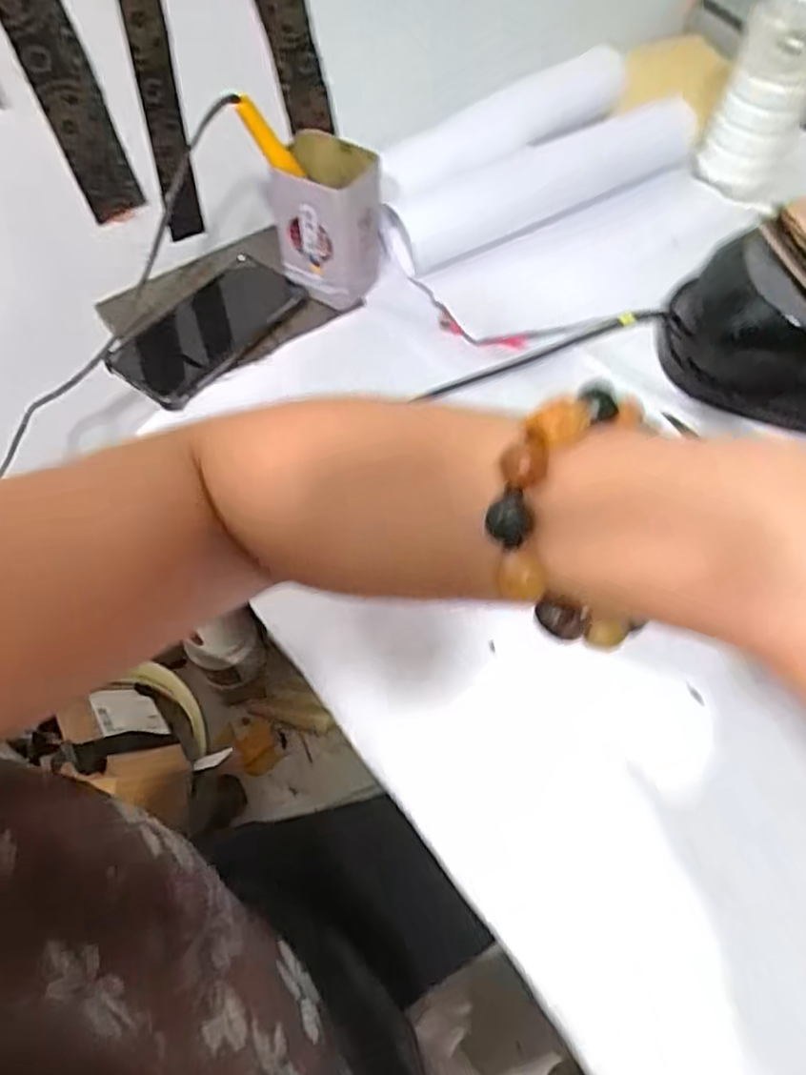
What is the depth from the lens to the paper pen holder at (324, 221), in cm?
57.8
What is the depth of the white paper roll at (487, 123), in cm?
67.2
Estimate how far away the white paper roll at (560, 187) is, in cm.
66.2
